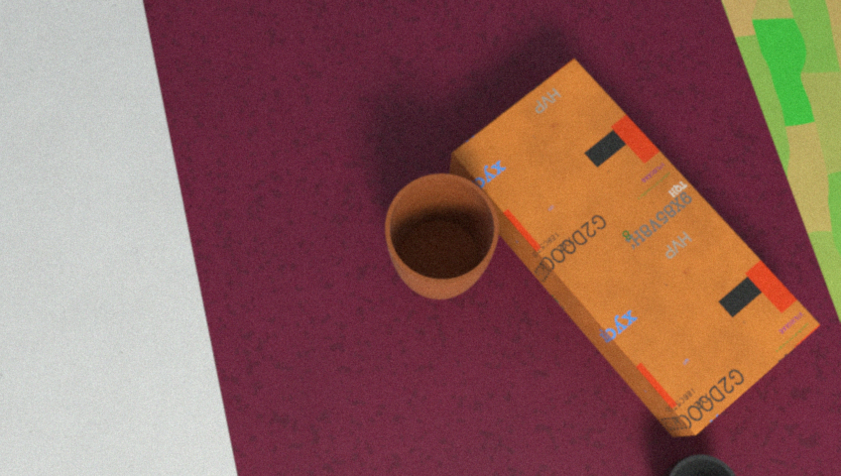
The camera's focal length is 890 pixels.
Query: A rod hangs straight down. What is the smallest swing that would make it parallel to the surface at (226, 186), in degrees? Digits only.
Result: 90
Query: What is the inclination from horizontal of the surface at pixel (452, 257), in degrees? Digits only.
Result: 0
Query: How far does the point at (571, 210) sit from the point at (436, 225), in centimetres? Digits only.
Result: 10
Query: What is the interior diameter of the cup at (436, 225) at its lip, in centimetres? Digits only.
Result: 7
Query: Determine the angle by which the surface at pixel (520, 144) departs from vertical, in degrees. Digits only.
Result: 90
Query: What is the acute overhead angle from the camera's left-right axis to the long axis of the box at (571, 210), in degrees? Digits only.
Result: 51
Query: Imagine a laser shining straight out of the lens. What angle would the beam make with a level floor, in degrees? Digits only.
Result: 76
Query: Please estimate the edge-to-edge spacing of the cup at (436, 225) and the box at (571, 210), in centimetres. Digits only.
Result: 1
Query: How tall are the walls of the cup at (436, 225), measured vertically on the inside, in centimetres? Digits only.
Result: 9
